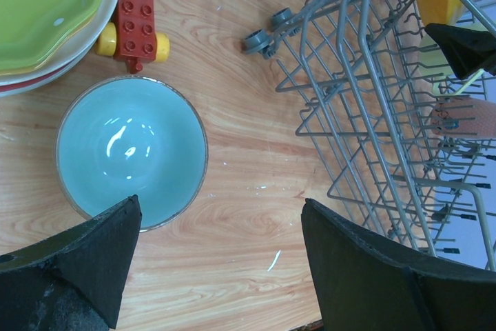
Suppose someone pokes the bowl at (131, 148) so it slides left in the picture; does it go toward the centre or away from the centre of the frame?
away from the centre
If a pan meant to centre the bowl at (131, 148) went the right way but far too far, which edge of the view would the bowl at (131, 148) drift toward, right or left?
right
